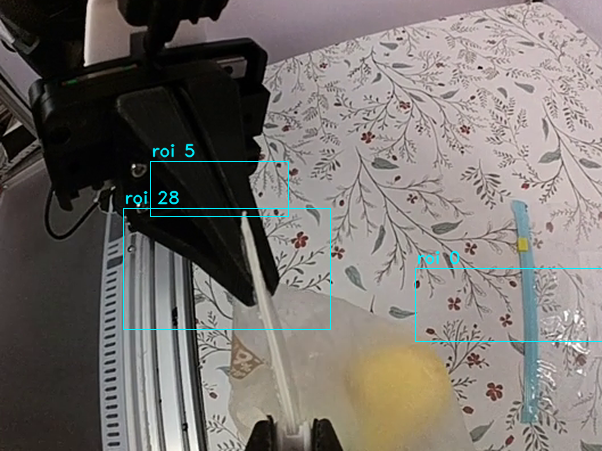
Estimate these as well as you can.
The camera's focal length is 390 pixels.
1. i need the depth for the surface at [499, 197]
I'd estimate 39.3 centimeters.
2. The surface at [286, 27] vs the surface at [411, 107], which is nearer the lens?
The surface at [411, 107], by the look of it.
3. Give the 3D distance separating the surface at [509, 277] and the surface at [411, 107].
I'd say 26.1 centimeters.
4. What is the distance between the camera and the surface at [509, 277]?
Maybe 34.7 centimeters.
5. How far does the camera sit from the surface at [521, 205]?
It's roughly 38.1 centimeters from the lens.
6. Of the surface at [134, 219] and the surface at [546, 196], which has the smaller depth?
Pretty sure it's the surface at [134, 219].
